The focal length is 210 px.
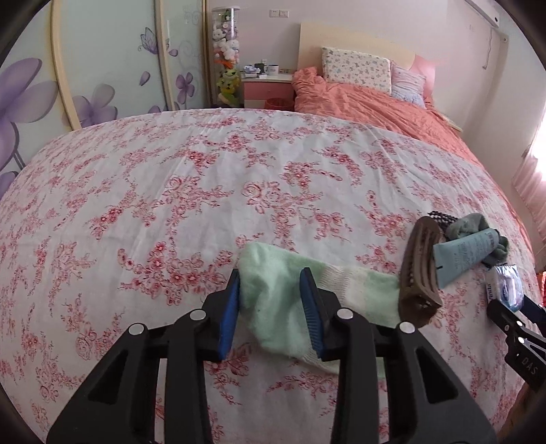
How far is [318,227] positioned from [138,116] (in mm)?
391

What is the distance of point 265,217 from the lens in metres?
0.162

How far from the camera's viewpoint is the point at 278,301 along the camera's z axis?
11.1 centimetres

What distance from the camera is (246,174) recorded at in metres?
0.195

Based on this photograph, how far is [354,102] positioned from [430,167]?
3.903 ft

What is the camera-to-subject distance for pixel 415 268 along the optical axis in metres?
0.123

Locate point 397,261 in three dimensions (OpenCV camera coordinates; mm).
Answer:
(97, 29, 141)

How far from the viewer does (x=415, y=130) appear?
1012mm

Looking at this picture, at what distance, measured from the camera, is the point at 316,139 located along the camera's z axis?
24.5 centimetres

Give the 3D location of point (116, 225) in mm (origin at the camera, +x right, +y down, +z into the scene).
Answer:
(-136, 2, 149)

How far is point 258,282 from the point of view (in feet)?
0.365

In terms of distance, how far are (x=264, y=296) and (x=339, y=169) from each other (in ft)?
0.511

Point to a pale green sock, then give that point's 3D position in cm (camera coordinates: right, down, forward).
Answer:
(273, 307), at (0.1, 4.6, 10.7)

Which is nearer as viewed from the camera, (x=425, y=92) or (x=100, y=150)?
(x=100, y=150)

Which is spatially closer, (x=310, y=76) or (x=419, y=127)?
(x=419, y=127)

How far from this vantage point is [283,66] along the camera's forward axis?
1619 millimetres

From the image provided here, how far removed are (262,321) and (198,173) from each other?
0.500ft

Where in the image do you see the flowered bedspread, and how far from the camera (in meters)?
[204, 190], 0.179 meters

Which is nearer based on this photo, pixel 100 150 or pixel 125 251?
pixel 125 251

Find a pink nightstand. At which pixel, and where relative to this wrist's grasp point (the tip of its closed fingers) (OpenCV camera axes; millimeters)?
[267,89], offset (-35, -1154, 1389)
